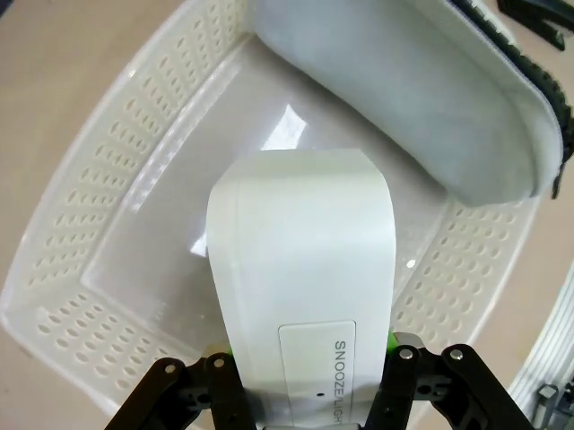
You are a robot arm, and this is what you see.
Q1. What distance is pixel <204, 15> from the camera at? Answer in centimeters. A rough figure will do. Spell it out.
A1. Thirteen centimetres.

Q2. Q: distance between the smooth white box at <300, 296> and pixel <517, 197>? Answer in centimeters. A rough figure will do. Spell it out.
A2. Fifteen centimetres.

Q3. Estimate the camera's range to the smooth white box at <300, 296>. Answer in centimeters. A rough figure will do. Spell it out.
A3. Eight centimetres.

